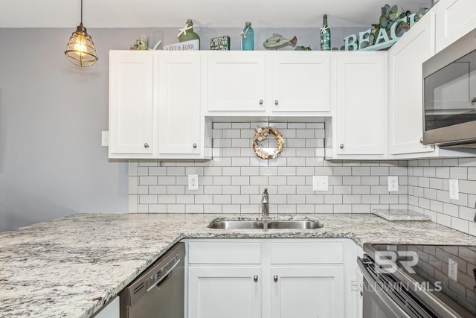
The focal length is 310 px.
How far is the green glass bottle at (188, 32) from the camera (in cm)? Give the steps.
Endpoints: (188, 19), (199, 49)
Real size ≈ 24.3 cm
Apparent size = √((199 - 188)² + (49 - 19)²) = 32 px
Depth = focal length · real size / apparent size = 310 · 24.3 / 32 = 235.4 cm
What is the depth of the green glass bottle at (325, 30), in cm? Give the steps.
Endpoints: (324, 14), (325, 50)
Real size ≈ 26.5 cm
Apparent size = √((325 - 324)² + (50 - 14)²) = 36 px
Depth = focal length · real size / apparent size = 310 · 26.5 / 36 = 228.2 cm
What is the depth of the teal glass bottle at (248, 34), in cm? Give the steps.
Endpoints: (247, 21), (247, 50)
Real size ≈ 21.3 cm
Apparent size = 50 - 21 = 29 px
Depth = focal length · real size / apparent size = 310 · 21.3 / 29 = 227.7 cm
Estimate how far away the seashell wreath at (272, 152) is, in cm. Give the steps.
Endpoints: (268, 125), (268, 159)
Real size ≈ 27.0 cm
Apparent size = 159 - 125 = 34 px
Depth = focal length · real size / apparent size = 310 · 27.0 / 34 = 246.2 cm
